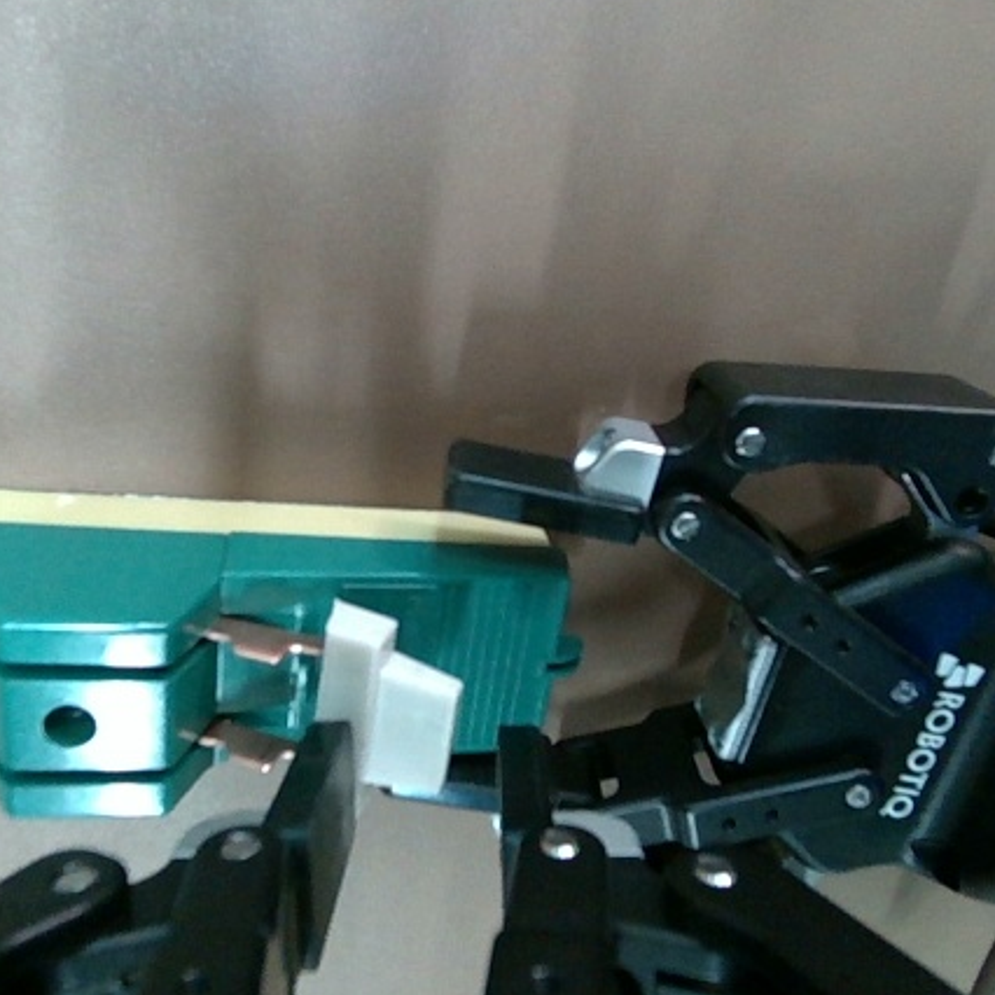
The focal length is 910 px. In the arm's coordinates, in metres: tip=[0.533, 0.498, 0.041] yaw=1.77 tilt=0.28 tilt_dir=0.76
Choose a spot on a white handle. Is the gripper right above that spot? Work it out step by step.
White handle: at (393, 701)
Where the gripper would land: (420, 788)
Gap right in the picture ≈ -0.005 m
Gap up in the picture ≈ 0.022 m
Picture right, in the arm's axes = (cos(yaw), sin(yaw)) = (cos(1.77), sin(1.77)) = (-0.198, 0.980)
Picture up, in the arm's axes = (-sin(yaw), cos(yaw)) = (-0.980, -0.198)
Move = gap right * picture right + gap up * picture up = -0.005 * (-0.198, 0.980) + 0.022 * (-0.980, -0.198) = (-0.021, -0.009) m
Goal = tip + move = (0.533, 0.498) + (-0.021, -0.009) = (0.512, 0.489) m
Distance to move = sqrt((-0.021)^2 + (-0.009)^2) = 0.023 m
Lined up (within 0.02 m)? 0.023 >= 0.02, so no
